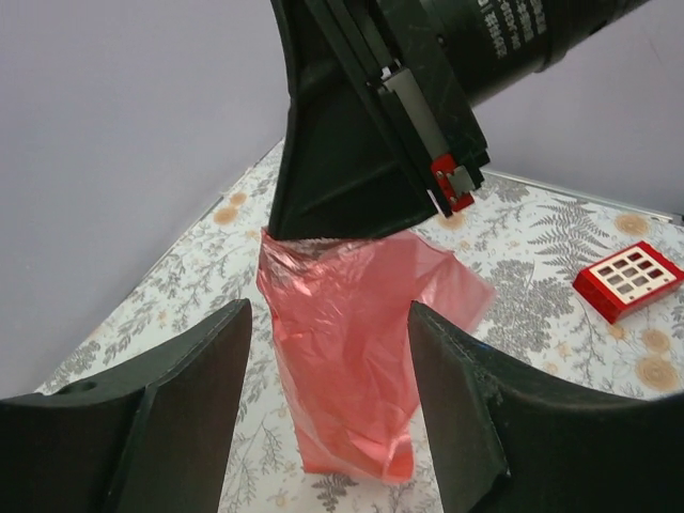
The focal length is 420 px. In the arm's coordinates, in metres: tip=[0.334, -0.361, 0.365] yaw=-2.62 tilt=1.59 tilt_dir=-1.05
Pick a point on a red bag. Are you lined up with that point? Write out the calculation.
Red bag: at (338, 296)
Spot straight below the gripper: (343, 365)
Offset right in the image ≈ 0.000 m
Offset up in the image ≈ 0.021 m
Image right, in the arm's axes = (cos(yaw), sin(yaw)) = (cos(-2.62), sin(-2.62)) = (-0.867, -0.498)
Image up, in the arm's axes = (-sin(yaw), cos(yaw)) = (0.498, -0.867)
Move = offset right × image right + offset up × image up = 0.000 × (-0.867, -0.498) + 0.021 × (0.498, -0.867) = (0.010, -0.018) m
New position = tip + move = (0.334, -0.361) + (0.010, -0.018) = (0.344, -0.379) m
Length of the move = √(0.010² + (-0.018)²) = 0.021 m
Lined up (within 0.02 m)? 0.021 ≥ 0.02, so no
